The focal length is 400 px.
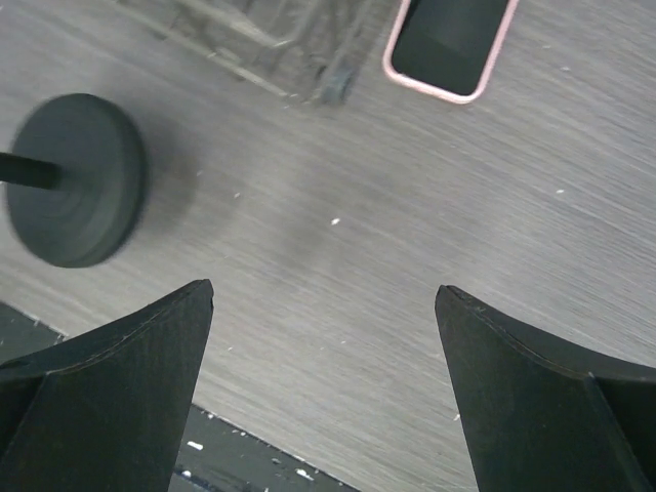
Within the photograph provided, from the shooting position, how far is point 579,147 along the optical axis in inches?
11.78

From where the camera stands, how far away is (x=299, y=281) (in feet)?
1.048

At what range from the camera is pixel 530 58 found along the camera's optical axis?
0.296 meters

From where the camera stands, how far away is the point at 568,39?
29.3 centimetres

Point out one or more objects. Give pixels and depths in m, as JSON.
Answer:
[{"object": "pink-cased phone", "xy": [449, 46], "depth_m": 0.289}]

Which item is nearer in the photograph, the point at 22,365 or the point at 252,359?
the point at 22,365

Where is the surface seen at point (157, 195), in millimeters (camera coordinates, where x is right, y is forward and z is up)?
(-138, 320, 40)

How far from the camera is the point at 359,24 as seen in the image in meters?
0.300

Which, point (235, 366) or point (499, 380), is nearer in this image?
point (499, 380)

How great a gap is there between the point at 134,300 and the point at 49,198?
113 mm

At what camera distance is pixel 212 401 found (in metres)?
0.332

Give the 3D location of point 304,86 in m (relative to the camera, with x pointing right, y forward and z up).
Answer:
(-0.019, 0.306, 0.122)

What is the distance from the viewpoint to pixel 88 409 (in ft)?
0.242

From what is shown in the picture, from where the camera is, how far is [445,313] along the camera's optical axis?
138 mm

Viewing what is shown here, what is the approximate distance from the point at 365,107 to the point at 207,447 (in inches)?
12.05

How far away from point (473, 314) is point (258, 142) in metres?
0.243

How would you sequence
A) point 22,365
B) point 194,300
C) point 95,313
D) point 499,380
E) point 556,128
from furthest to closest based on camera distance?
1. point 95,313
2. point 556,128
3. point 194,300
4. point 499,380
5. point 22,365
